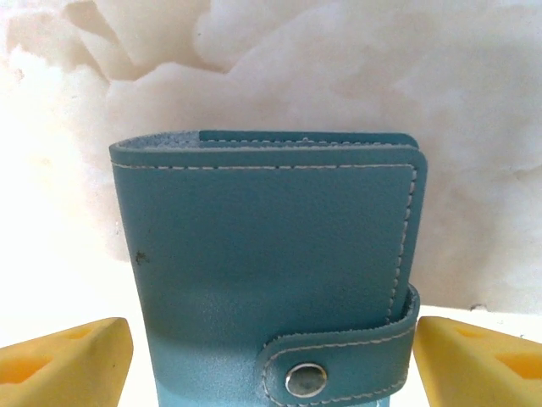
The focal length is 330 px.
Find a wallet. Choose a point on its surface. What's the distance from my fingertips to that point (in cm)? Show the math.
Where the fingertips would meet: pixel (273, 333), depth ≈ 9.3 cm
Wallet: pixel (272, 239), depth ≈ 7.0 cm
Forward = object depth - fingertip depth = 7.0 - 9.3 = -2.3 cm
Right of the fingertips ≈ 0.0 cm
Down from the fingertips ≈ -2.9 cm
Total distance = sqrt(forward^2 + right^2 + down^2) = sqrt((-2.3)^2 + 0.0^2 + (-2.9)^2) = 3.7 cm
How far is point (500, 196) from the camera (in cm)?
8.9
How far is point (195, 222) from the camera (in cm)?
6.9
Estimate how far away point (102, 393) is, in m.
0.079
